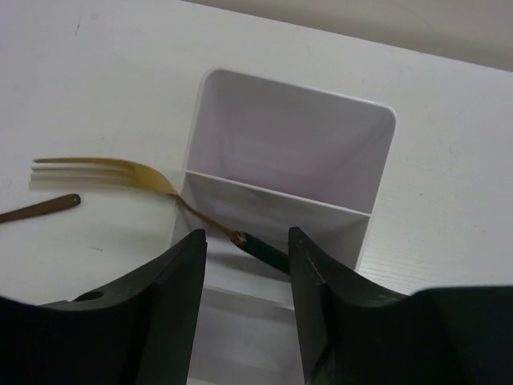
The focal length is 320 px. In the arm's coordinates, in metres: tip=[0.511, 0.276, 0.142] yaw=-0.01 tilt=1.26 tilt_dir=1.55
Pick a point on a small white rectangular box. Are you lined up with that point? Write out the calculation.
Small white rectangular box: at (285, 156)
Spot straight below the gripper: (245, 272)
Error right in the image ≈ 0.026 m
Error up in the image ≈ 0.064 m
Image right, in the arm's axes = (cos(yaw), sin(yaw)) = (cos(-0.01), sin(-0.01)) = (1.000, -0.010)
Image up, in the arm's axes = (-sin(yaw), cos(yaw)) = (0.010, 1.000)
Move = error right × image right + error up × image up = 0.026 × (1.000, -0.010) + 0.064 × (0.010, 1.000) = (0.027, 0.064) m
Target = tip + move = (0.511, 0.276) + (0.027, 0.064) = (0.538, 0.340) m
Length of the move = √(0.027² + 0.064²) = 0.069 m
Lined up (within 0.02 m)? 0.069 ≥ 0.02, so no
